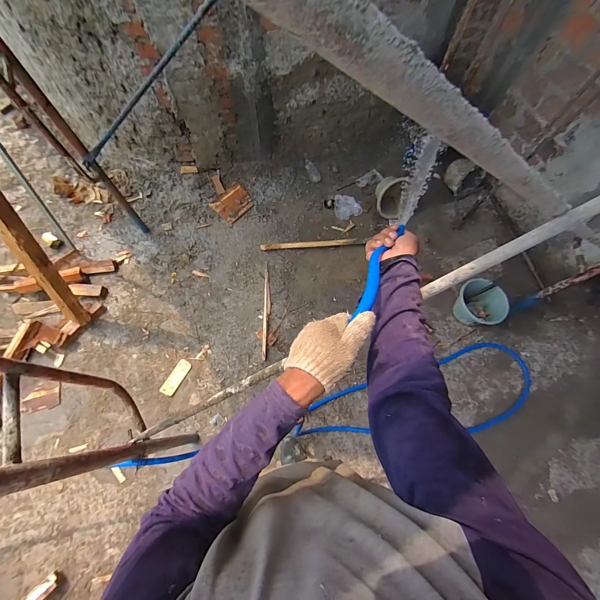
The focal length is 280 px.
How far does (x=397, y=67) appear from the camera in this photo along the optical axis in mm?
121

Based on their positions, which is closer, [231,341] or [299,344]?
[299,344]

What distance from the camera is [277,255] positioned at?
5.606 feet

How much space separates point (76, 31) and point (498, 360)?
8.415 feet

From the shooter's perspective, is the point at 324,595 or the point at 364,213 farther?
the point at 364,213

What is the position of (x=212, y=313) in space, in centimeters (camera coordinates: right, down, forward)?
(-48.1, 7.6, 155.9)

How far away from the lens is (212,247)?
173.6cm

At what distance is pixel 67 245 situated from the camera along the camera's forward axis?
162.1cm

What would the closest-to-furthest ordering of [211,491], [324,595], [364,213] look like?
[324,595]
[211,491]
[364,213]

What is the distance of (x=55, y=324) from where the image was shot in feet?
4.943

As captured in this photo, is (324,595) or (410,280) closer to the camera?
(324,595)

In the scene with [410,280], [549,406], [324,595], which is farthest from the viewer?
[549,406]

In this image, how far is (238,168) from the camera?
192.4cm

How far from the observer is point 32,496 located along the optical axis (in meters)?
1.221

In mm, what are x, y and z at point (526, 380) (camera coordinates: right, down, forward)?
(1161, 411, 1455)

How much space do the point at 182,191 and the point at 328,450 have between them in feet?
5.760

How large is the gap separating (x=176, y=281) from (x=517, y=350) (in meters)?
1.918

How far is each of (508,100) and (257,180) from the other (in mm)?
1640

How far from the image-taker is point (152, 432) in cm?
76.9

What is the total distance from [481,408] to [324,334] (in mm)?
1478

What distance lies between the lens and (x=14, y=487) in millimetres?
440

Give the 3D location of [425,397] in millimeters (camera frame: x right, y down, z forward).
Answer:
(158, 124, 358)

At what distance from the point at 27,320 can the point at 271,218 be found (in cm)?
143.6
